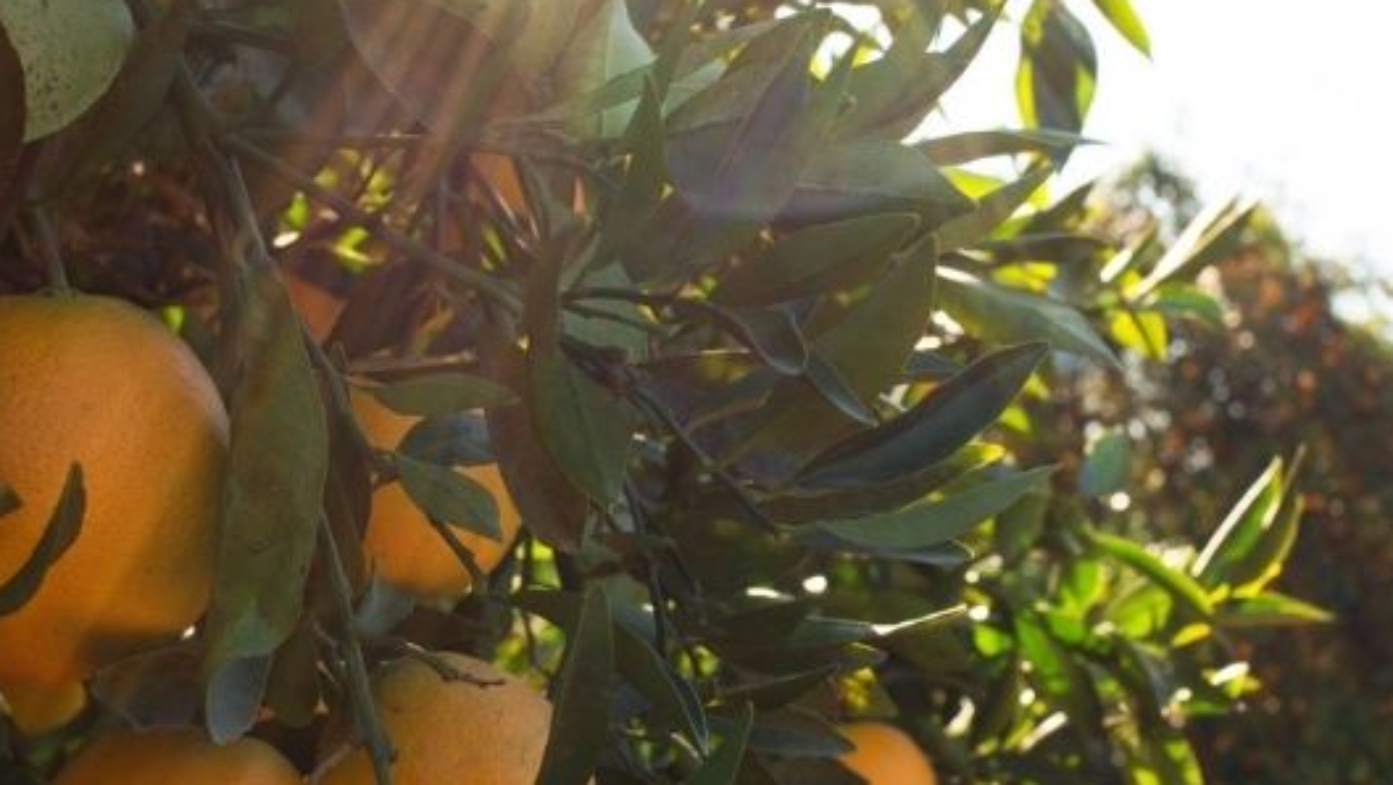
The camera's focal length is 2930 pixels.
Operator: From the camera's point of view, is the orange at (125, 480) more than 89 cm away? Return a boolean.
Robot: false
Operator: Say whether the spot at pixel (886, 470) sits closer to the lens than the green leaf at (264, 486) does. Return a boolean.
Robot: false
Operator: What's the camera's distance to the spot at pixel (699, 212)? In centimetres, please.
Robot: approx. 65.6 cm
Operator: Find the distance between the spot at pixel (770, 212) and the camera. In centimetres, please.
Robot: approx. 65.5 cm
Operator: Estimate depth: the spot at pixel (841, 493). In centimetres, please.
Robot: approx. 73.4 cm
